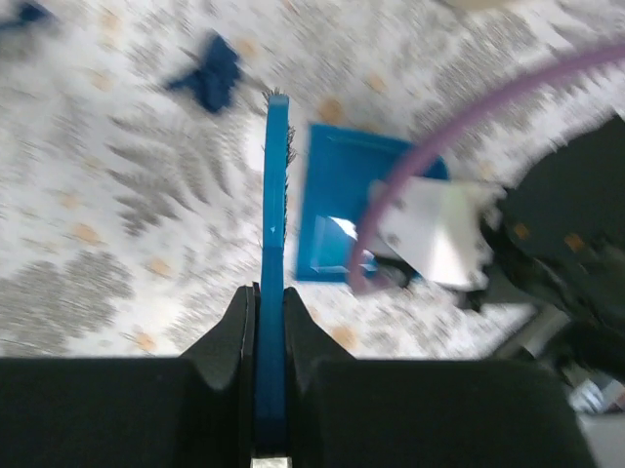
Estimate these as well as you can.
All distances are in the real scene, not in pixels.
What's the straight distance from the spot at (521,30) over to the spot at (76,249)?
about 41 centimetres
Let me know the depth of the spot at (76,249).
about 30 centimetres
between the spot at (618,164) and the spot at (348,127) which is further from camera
the spot at (348,127)
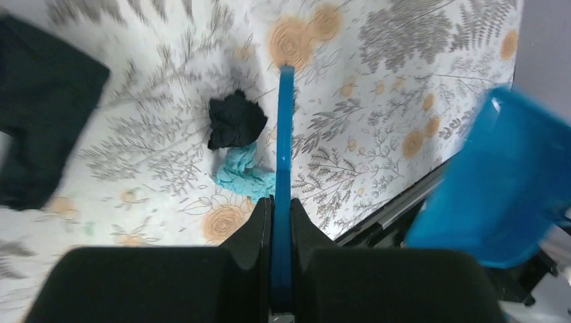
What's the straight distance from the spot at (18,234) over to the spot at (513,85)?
about 72 centimetres
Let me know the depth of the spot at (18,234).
about 20 centimetres
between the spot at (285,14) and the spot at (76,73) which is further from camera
the spot at (285,14)
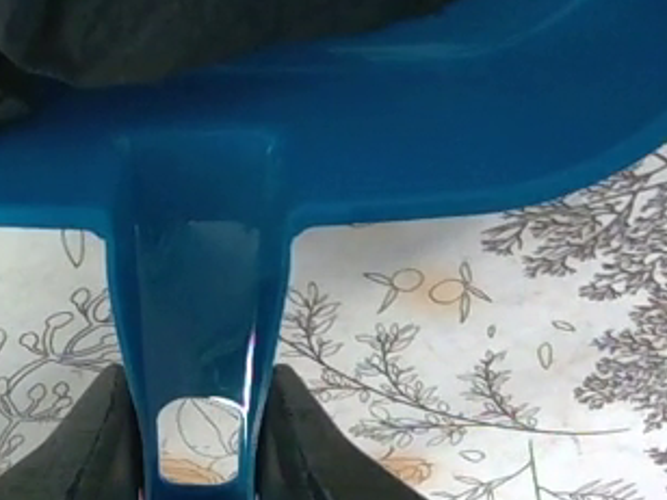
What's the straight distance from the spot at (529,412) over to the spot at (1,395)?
about 11 centimetres
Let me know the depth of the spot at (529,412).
about 21 centimetres
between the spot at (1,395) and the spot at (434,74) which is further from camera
the spot at (1,395)
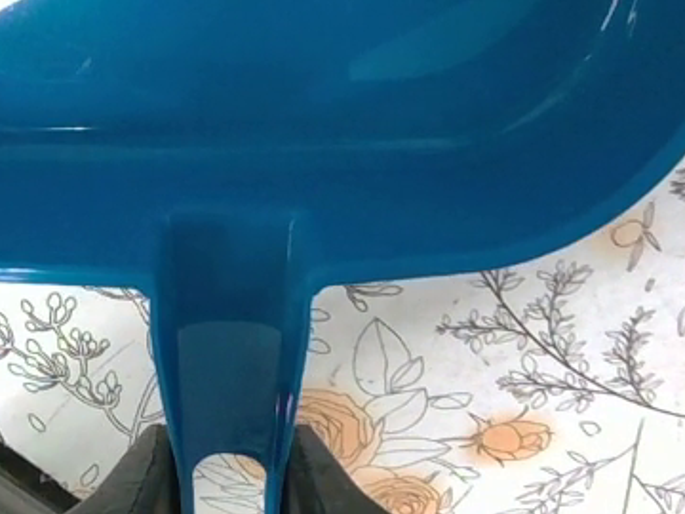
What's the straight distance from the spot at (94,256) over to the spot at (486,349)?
about 12 centimetres
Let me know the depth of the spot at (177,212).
about 11 centimetres
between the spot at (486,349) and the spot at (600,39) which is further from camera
the spot at (486,349)
